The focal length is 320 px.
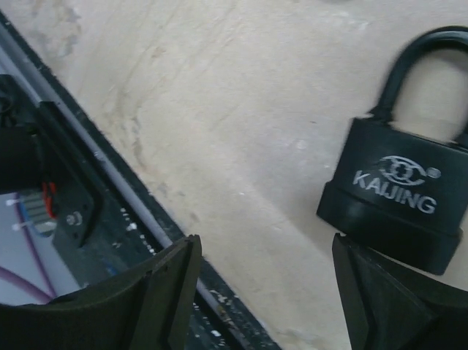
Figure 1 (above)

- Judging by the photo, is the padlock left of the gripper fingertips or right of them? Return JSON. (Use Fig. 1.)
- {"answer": "right"}
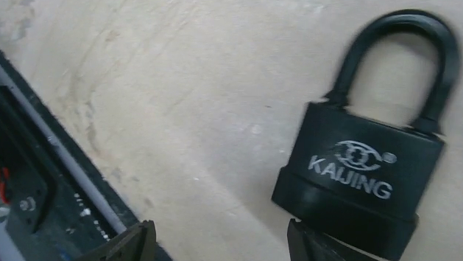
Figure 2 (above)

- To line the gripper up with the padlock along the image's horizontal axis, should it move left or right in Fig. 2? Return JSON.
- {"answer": "right"}
